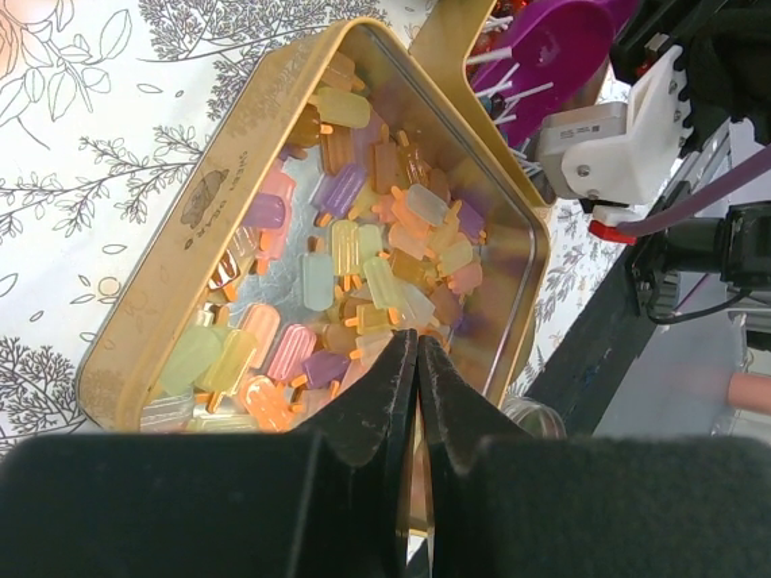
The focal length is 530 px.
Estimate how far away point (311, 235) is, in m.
0.257
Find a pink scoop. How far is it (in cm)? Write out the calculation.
Pixel: (559, 38)
Edges: (527, 5), (595, 73)
Apparent span = sqrt((595 - 527)**2 + (73 - 5)**2) = 96 px
Physical span ~ 5.9 cm
Distance = focal length * physical span / apparent span = 530 * 5.9 / 96 = 32.6 cm
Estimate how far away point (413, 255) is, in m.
0.293
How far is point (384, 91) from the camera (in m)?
0.256
